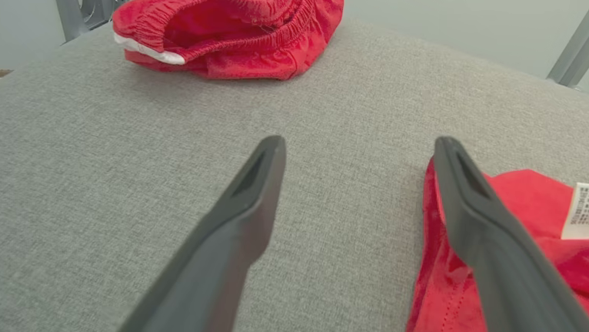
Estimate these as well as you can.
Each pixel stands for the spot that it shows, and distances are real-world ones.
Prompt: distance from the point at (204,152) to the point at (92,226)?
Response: 0.071 meters.

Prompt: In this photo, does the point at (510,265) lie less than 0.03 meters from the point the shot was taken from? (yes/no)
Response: No.

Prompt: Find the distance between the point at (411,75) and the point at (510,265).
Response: 0.304 meters.

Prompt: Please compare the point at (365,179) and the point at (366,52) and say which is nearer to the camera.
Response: The point at (365,179).

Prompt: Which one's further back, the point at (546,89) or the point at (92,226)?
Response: The point at (546,89).

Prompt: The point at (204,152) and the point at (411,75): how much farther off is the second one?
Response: 0.100 meters.

